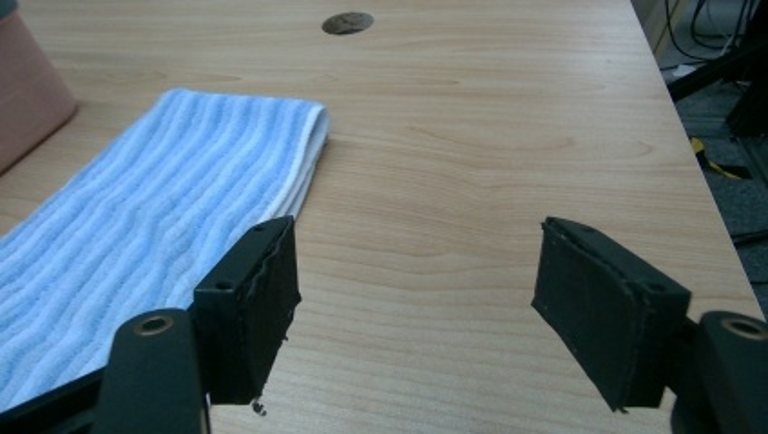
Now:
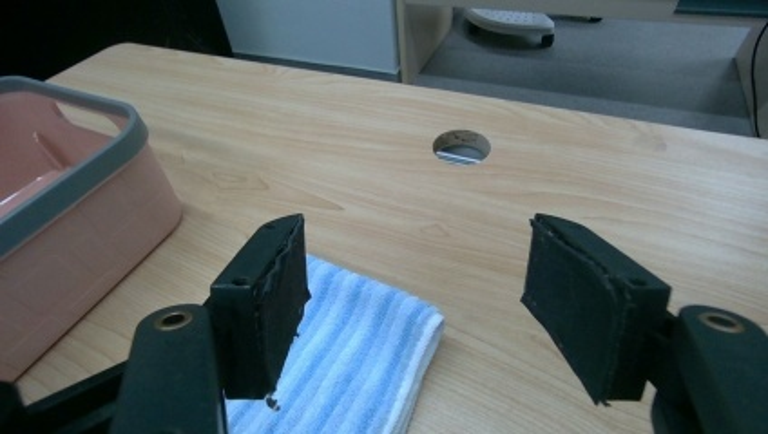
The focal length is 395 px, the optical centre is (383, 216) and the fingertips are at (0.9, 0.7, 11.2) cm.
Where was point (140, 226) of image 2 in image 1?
[29, 104]
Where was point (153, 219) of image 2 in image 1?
[43, 100]
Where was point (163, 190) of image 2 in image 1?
[50, 72]
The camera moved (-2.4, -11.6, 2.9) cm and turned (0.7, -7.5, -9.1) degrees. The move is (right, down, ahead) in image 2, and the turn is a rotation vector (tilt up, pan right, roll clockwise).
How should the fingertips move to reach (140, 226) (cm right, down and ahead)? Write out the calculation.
Match in image 1: (29, 104)
Lens distortion: small
Corrected for the turn = (29, 104) rotated by (-0.7, 7.5, 9.1) degrees = (133, 74)
Disparity in y = 74 - 226 = -152 px
Pixels from centre = 74 - 216 = -142 px
Depth = (focal length · move down - pixels from centre · move ahead) / disparity = (395 · (-11.6) - (-142) · 2.9) / (-152) = (-4582 - (-411.8)) / (-152) = -4170.2 / (-152) = 27.4 cm
Right of the camera = (x - centre x) · depth / focal length = (140 - 383) · 27.4 / 395 = -16.9 cm
Down from the camera = (y - centre y) · depth / focal length = (226 - 216) · 27.4 / 395 = 0.7 cm
From the fingertips = (right, down, depth) - fingertips = (-16.9, 0.7, 27.4) - (0.9, 0.7, 11.2) = (-17.8, 0.0, 16.2) cm
Between the fingers? no
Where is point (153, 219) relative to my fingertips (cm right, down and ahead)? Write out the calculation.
Match in image 1: (43, 100)
Lens distortion: small
Corrected for the turn = (43, 100) rotated by (-0.7, 7.5, 9.1) degrees = (144, 72)
Disparity in y = 72 - 219 = -147 px
Pixels from centre = 72 - 216 = -144 px
Depth = (focal length · move down - pixels from centre · move ahead) / disparity = (395 · (-11.6) - (-144) · 2.9) / (-147) = (-4582 - (-417.6)) / (-147) = -4164.4 / (-147) = 28.3 cm
Right of the camera = (x - centre x) · depth / focal length = (153 - 383) · 28.3 / 395 = -16.5 cm
Down from the camera = (y - centre y) · depth / focal length = (219 - 216) · 28.3 / 395 = 0.2 cm
From the fingertips = (right, down, depth) - fingertips = (-16.5, 0.2, 28.3) - (0.9, 0.7, 11.2) = (-17.4, -0.5, 17.1) cm
Between the fingers? no
